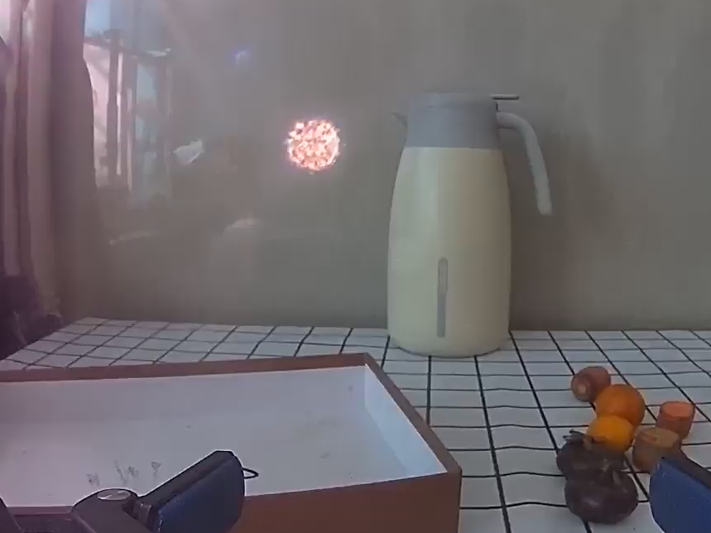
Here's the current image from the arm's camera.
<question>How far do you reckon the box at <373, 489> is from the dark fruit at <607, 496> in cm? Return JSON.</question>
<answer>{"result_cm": 13.7}</answer>
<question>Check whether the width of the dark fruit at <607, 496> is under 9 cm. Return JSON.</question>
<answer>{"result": true}</answer>
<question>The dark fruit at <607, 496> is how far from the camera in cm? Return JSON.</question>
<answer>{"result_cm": 33.9}</answer>
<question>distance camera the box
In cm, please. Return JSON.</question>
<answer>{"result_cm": 29.8}</answer>
